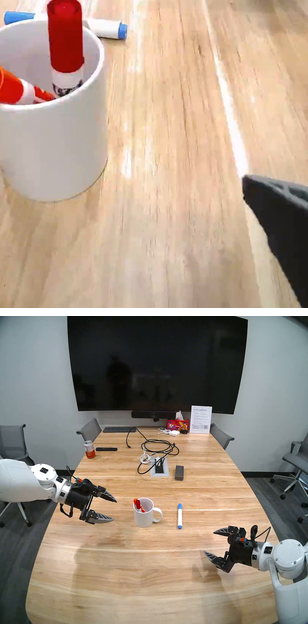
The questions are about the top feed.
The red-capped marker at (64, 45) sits 166 mm from the camera.
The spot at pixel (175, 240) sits 247 mm from the camera.
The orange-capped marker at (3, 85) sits 179 mm from the camera.
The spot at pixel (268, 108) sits 323 mm from the camera.
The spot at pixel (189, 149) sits 291 mm from the camera.
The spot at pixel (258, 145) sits 298 mm from the camera.
